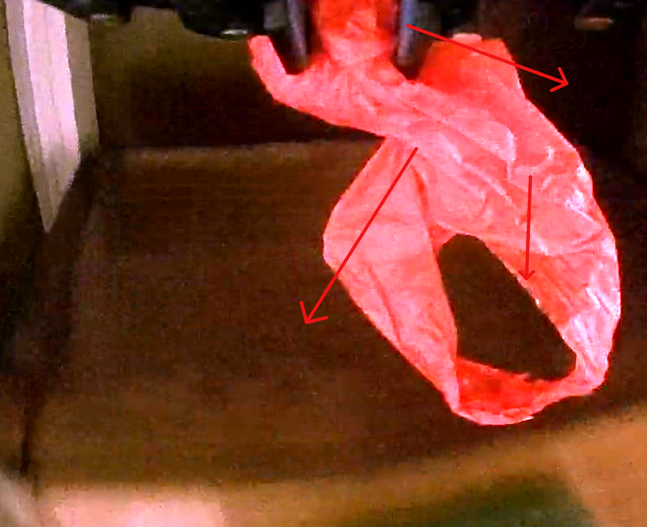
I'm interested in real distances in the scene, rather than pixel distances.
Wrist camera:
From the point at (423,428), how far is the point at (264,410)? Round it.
8 centimeters.

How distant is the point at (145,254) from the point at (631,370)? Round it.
33 centimeters.

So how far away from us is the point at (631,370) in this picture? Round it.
34 centimeters.

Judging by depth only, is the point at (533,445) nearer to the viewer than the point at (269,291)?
Yes.

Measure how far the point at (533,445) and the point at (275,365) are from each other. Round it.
15 centimeters.

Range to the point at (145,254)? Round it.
42 centimeters.

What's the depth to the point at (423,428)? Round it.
30 centimeters.

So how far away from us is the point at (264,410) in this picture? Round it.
31 centimeters.

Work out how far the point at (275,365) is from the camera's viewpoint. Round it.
34 centimeters.

